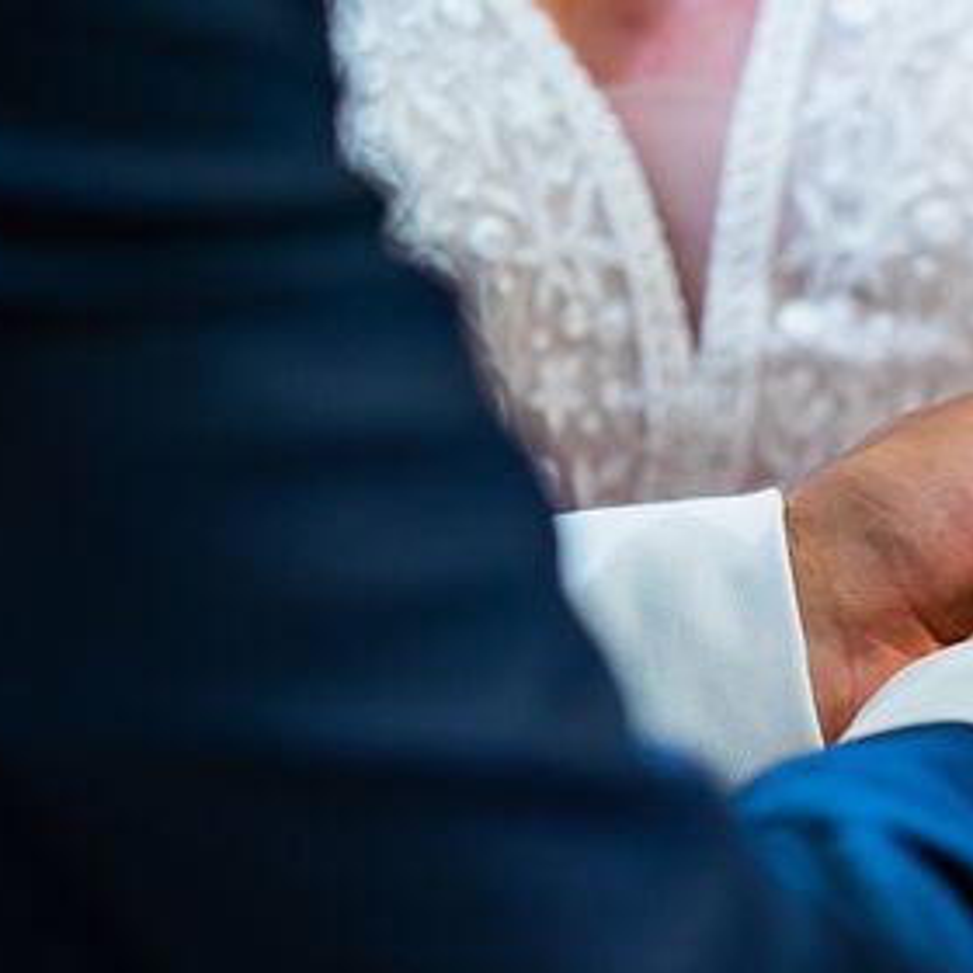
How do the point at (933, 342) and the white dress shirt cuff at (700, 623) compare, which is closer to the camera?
The white dress shirt cuff at (700, 623)
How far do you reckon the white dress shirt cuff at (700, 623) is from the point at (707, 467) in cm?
26.0 centimetres
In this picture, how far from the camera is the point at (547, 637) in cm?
92.0 centimetres
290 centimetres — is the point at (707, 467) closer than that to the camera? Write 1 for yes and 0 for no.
1
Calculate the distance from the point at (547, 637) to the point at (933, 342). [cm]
54.1 centimetres
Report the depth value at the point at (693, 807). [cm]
92.7 centimetres
